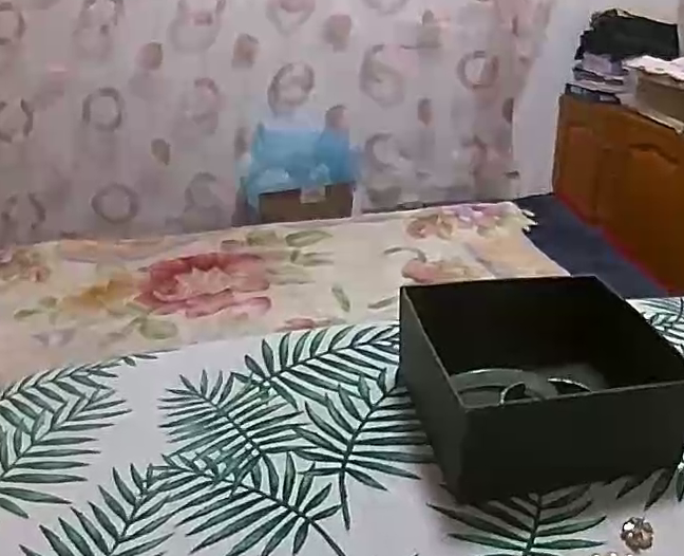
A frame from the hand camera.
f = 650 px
the spot at (254, 160) depth (from camera) - 2.18 m
lens-to-spot at (368, 442) distance - 0.34 m
the spot at (576, 168) camera depth - 2.28 m
the spot at (566, 126) depth value - 2.32 m
the spot at (595, 23) observed depth - 2.17 m
Euclidean the spot at (254, 160)–the spot at (653, 137) - 1.29 m
